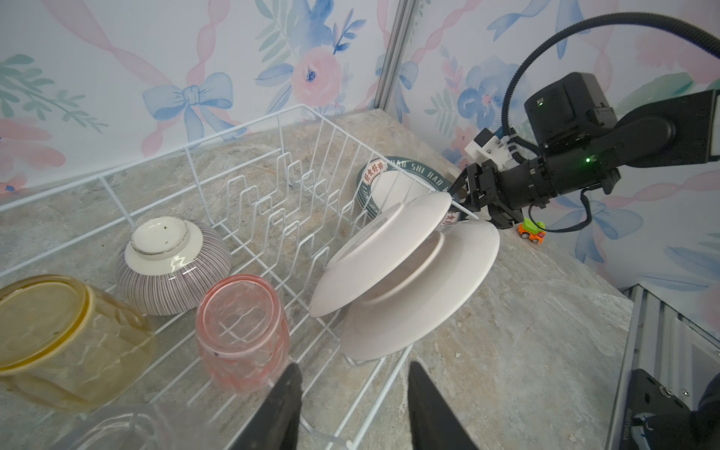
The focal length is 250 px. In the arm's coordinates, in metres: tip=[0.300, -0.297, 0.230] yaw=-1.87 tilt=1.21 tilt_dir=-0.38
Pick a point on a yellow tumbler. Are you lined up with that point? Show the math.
Yellow tumbler: pixel (58, 335)
Spot straight below the gripper: (310, 439)
Gap right in the picture ~ -0.180 m
Gap up in the picture ~ 0.042 m
Picture right, in the arm's axes = (cos(yaw), sin(yaw)) = (cos(-1.87), sin(-1.87)) = (-0.295, -0.956)
Picture up, in the arm's axes = (-sin(yaw), cos(yaw)) = (0.956, -0.295)
Move = gap right * picture right + gap up * picture up = -0.180 * (-0.295, -0.956) + 0.042 * (0.956, -0.295) = (0.093, 0.160) m
Target = tip + move = (0.300, -0.297) + (0.093, 0.160) = (0.393, -0.137) m
Distance to move = sqrt(0.093**2 + 0.160**2) = 0.185 m
Lined up (within 0.02 m)? 0.185 >= 0.02, so no
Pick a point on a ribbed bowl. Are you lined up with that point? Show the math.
Ribbed bowl: pixel (171, 264)
Spot straight below the gripper: (310, 439)
Gap right in the picture ~ -0.156 m
Gap up in the picture ~ 0.123 m
Picture right, in the arm's axes = (cos(yaw), sin(yaw)) = (cos(-1.87), sin(-1.87)) = (-0.295, -0.956)
Picture up, in the arm's axes = (-sin(yaw), cos(yaw)) = (0.956, -0.295)
Move = gap right * picture right + gap up * picture up = -0.156 * (-0.295, -0.956) + 0.123 * (0.956, -0.295) = (0.164, 0.113) m
Target = tip + move = (0.300, -0.297) + (0.164, 0.113) = (0.464, -0.184) m
Distance to move = sqrt(0.164**2 + 0.113**2) = 0.199 m
Lined up (within 0.02 m)? 0.199 >= 0.02, so no
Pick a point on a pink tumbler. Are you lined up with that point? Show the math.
Pink tumbler: pixel (241, 331)
Spot straight below the gripper: (310, 439)
Gap right in the picture ~ -0.067 m
Gap up in the picture ~ 0.053 m
Picture right, in the arm's axes = (cos(yaw), sin(yaw)) = (cos(-1.87), sin(-1.87)) = (-0.295, -0.956)
Picture up, in the arm's axes = (-sin(yaw), cos(yaw)) = (0.956, -0.295)
Move = gap right * picture right + gap up * picture up = -0.067 * (-0.295, -0.956) + 0.053 * (0.956, -0.295) = (0.070, 0.048) m
Target = tip + move = (0.300, -0.297) + (0.070, 0.048) = (0.370, -0.249) m
Distance to move = sqrt(0.070**2 + 0.048**2) = 0.085 m
Lined up (within 0.02 m)? 0.085 >= 0.02, so no
